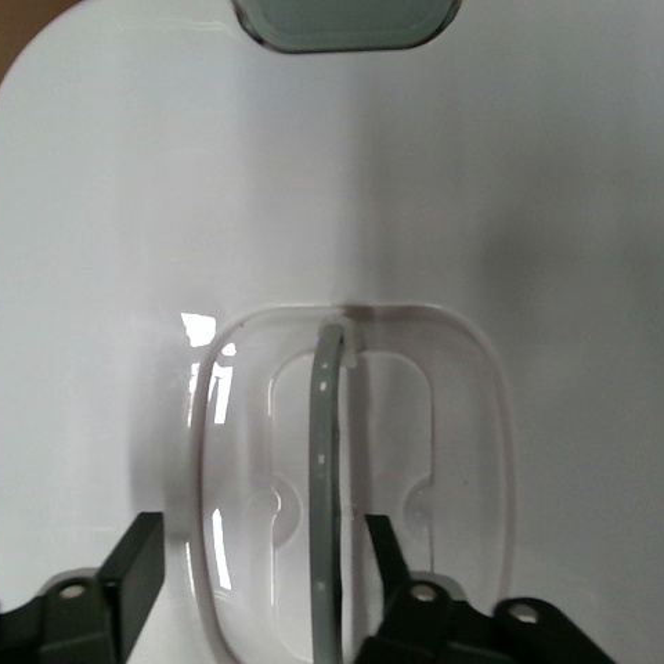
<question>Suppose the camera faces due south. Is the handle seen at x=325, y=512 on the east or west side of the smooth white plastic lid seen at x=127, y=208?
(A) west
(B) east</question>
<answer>A</answer>
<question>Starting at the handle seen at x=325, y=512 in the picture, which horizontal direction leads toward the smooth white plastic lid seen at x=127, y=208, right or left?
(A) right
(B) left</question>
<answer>B</answer>
